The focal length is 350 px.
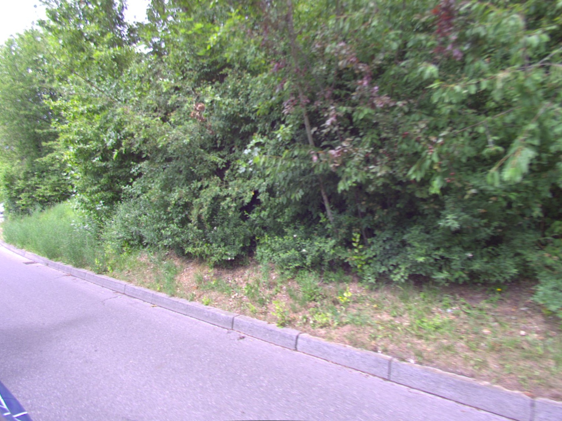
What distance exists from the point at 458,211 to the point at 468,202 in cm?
18

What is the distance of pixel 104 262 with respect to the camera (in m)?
7.52

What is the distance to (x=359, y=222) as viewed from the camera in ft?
14.7

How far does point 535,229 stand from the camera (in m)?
3.67

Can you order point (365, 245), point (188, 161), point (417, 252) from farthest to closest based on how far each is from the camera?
1. point (188, 161)
2. point (365, 245)
3. point (417, 252)

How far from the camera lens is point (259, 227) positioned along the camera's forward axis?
19.6 ft

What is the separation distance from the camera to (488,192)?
3.09 metres

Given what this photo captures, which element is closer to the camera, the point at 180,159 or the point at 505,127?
the point at 505,127

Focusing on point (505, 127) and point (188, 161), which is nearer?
point (505, 127)

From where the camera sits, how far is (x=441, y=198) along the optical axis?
393cm

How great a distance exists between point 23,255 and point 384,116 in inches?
525

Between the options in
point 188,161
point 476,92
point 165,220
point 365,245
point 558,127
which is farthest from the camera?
point 165,220

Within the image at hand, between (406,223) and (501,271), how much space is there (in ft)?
3.49

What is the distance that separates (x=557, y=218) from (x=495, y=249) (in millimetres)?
613

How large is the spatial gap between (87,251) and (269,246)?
5345 mm

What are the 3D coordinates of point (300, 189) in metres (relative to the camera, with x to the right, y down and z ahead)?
(0.26, -0.27, 4.65)

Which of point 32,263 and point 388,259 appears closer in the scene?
point 388,259

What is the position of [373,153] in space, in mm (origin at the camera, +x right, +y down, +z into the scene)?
(918, -555, 3530)

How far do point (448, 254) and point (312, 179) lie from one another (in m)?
1.85

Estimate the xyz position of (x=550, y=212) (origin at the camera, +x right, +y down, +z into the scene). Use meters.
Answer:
(2.58, 0.02, 3.44)

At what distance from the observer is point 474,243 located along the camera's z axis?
3845 mm

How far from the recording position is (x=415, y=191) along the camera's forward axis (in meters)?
4.16

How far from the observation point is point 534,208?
3.58 metres
